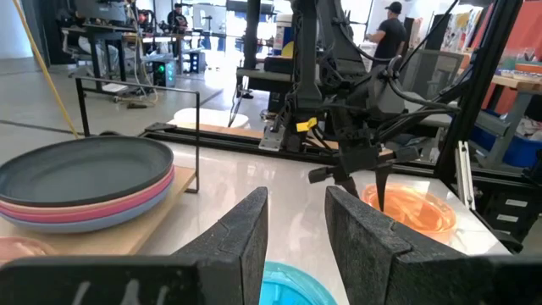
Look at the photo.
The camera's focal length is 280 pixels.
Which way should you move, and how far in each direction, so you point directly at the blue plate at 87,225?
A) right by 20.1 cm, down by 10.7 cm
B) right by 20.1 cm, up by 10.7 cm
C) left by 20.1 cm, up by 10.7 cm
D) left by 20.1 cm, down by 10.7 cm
D
